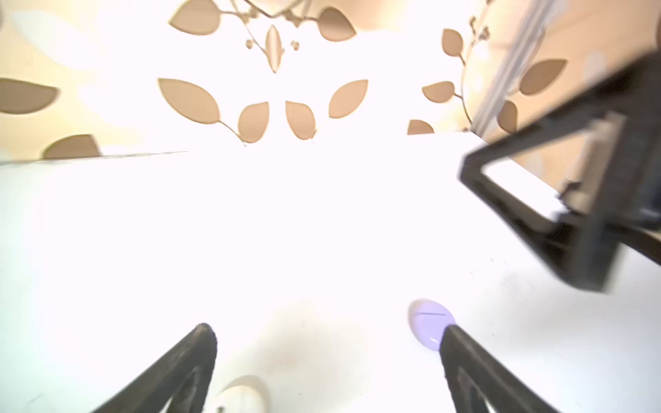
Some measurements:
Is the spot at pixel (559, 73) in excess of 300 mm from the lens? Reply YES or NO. YES
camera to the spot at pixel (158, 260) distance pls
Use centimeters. about 30.0 cm
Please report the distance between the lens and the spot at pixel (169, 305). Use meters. about 0.262 m
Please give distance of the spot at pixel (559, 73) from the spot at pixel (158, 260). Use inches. about 33.7 in
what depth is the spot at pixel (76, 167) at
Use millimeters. about 415 mm
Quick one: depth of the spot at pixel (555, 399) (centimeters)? about 23.2 cm
